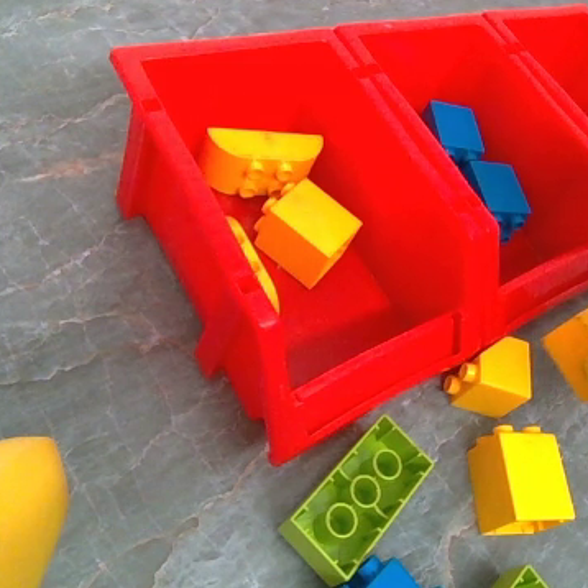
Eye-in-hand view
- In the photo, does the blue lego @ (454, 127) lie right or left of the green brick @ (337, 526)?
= right
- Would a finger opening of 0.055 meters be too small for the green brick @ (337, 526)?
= No.
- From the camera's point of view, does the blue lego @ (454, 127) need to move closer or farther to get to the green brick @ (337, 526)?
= closer
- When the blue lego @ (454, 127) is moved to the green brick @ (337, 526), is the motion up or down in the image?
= down
